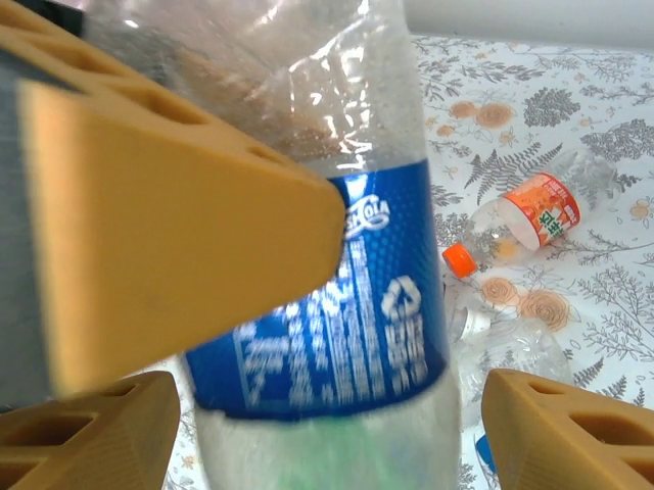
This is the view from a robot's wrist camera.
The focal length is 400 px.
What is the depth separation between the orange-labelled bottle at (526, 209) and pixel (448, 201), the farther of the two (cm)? 10.5 centimetres
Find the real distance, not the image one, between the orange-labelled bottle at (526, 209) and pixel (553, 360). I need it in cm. 12.7 centimetres
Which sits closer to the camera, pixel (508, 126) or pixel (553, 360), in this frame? Pixel (553, 360)
